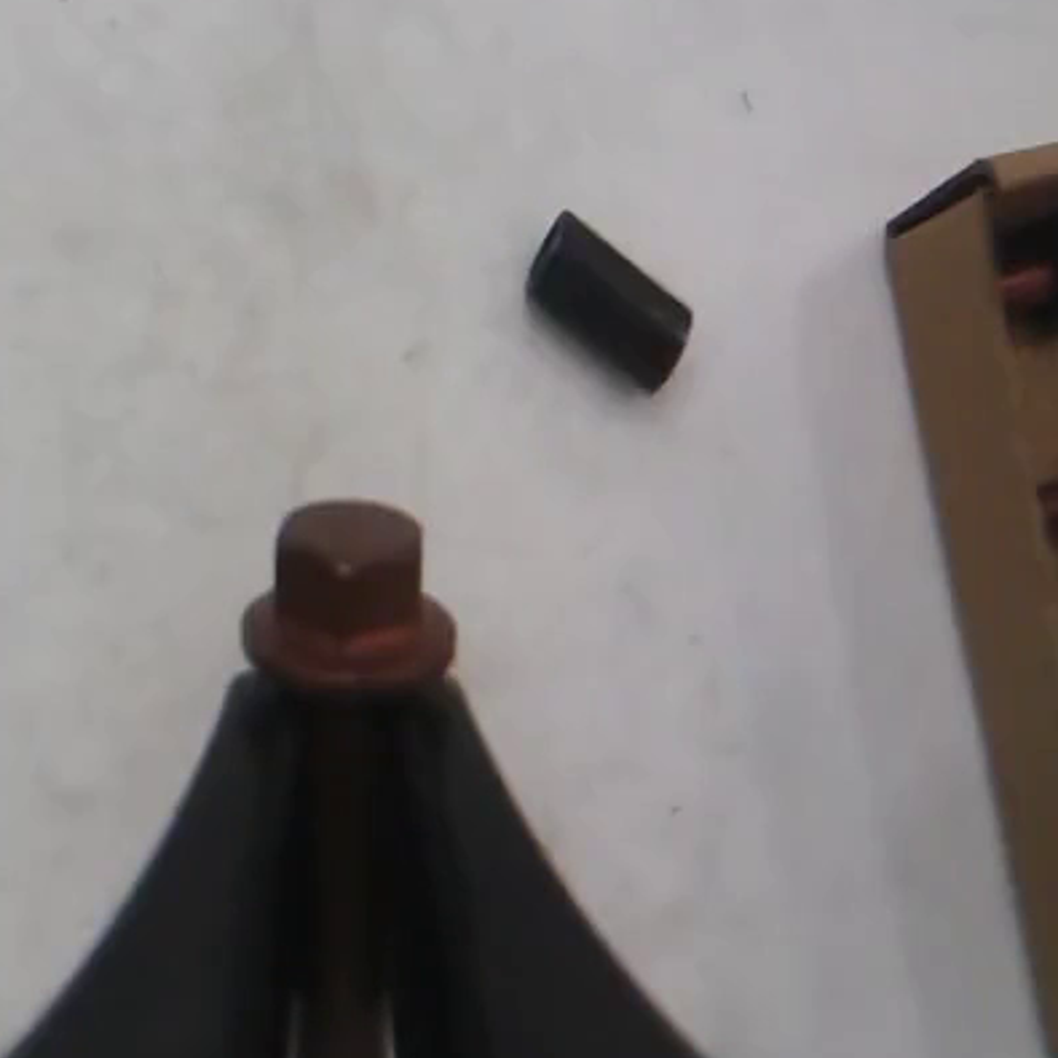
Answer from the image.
Say the depth of the copper-coloured bolt at 344,587. [centimeters] Round it. Digits only.
=> 10
What depth does the camera see the sleeve at 609,301 at (centimeters)? Round it. Digits only.
=> 26
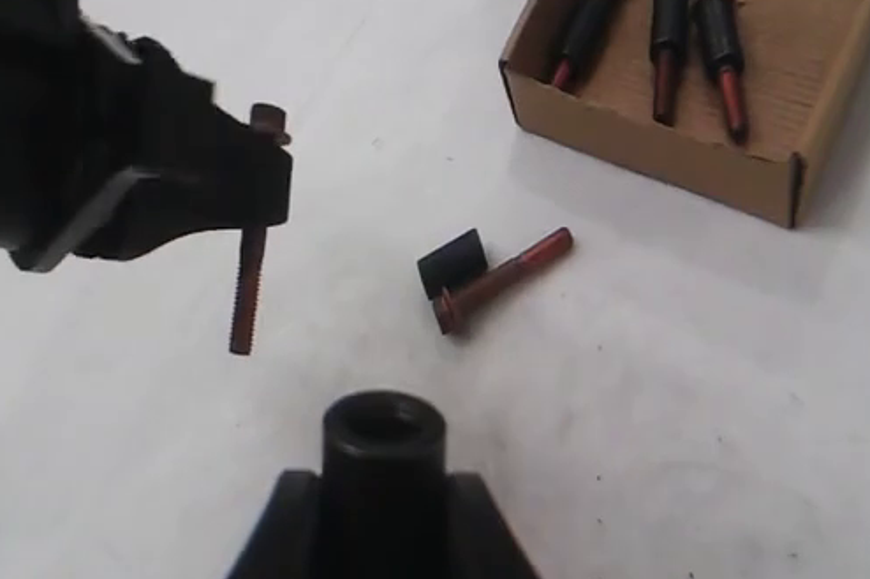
Say the depth of the loose black sleeve at 451,263. [centimeters] Round it. Digits only.
=> 37
What depth does the camera see the loose bolt at 508,278 at (centimeters)? Round it. Digits only.
=> 37
